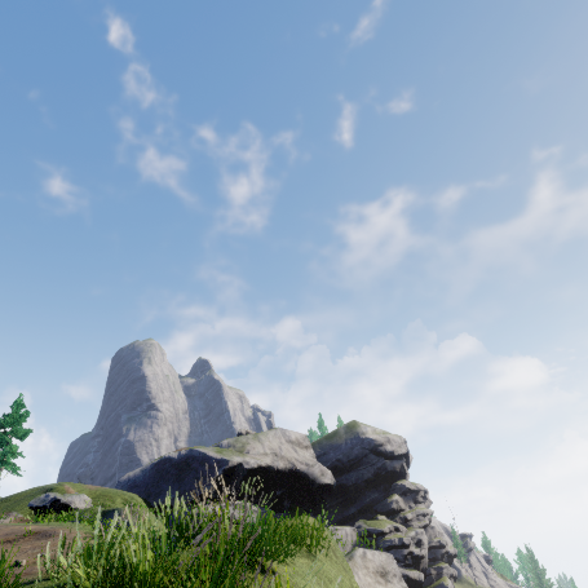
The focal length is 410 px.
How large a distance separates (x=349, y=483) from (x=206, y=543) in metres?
66.4

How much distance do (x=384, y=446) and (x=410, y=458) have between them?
13453mm

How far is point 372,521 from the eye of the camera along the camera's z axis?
2302 inches

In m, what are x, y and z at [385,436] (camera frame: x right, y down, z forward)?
(15.04, 23.84, 68.90)

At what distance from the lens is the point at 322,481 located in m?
57.9

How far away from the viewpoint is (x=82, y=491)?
42738 mm

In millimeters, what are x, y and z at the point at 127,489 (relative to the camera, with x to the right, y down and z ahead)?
(-19345, 23342, 50575)

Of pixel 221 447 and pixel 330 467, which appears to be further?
pixel 330 467

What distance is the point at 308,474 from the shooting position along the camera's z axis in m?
57.0

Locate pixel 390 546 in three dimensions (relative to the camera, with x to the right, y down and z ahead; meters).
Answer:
(12.58, 32.93, 55.67)

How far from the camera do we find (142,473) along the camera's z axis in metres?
51.6

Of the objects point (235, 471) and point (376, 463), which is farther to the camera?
point (376, 463)

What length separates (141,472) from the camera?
5200 cm

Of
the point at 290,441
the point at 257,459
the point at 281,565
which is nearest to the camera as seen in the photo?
the point at 281,565

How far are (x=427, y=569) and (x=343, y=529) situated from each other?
18.3m

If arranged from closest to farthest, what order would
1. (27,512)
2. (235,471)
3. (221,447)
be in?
(27,512) < (235,471) < (221,447)

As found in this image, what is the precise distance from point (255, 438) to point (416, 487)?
29626 mm

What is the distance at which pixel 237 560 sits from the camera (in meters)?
5.52

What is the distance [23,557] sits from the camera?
12.0 meters

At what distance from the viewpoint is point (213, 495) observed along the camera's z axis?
158 ft

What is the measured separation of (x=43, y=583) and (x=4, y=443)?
4410 cm

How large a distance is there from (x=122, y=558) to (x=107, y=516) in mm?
29436

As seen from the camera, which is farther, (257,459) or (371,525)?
(371,525)
